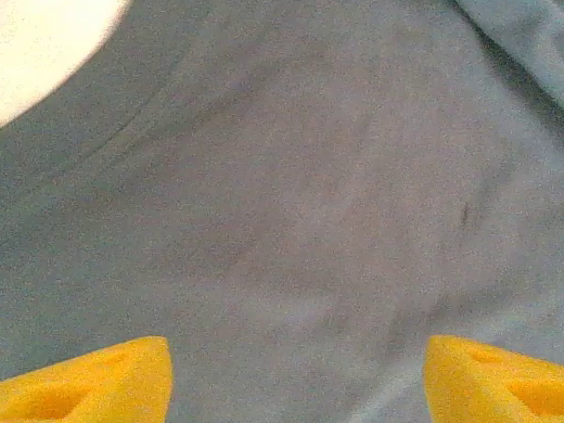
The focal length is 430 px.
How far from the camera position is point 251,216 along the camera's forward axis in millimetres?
180

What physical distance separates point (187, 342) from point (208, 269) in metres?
0.033

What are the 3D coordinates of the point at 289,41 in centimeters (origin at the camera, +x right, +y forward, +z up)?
(0.3, 16.8, 6.8)

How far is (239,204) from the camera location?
0.177m

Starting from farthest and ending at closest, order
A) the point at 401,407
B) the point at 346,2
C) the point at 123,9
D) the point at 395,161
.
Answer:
the point at 401,407
the point at 395,161
the point at 346,2
the point at 123,9

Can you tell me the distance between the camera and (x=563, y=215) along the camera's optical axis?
23.1 cm

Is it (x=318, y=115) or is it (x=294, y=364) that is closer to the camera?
(x=318, y=115)

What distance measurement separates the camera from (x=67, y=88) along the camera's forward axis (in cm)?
15.0

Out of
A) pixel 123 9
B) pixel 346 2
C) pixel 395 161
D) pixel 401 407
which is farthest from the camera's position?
pixel 401 407

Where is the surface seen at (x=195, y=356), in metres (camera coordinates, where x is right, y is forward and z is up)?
(-0.037, 0.187, -0.063)

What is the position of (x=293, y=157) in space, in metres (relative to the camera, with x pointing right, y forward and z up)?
(0.005, 0.179, 0.023)

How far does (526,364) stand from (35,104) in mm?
162

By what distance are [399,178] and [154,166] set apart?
10.8 centimetres

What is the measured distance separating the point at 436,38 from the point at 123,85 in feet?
0.441

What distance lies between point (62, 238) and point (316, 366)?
0.413 feet

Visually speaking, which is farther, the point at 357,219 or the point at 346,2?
the point at 357,219

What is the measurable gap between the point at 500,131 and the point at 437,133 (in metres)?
0.037

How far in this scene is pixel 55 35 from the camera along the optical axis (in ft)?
0.477

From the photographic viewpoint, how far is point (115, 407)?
0.069 meters

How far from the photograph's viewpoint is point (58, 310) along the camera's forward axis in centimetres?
16.6

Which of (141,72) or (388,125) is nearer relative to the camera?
(141,72)

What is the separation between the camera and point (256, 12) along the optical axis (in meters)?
0.162

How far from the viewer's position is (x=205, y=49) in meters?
0.160
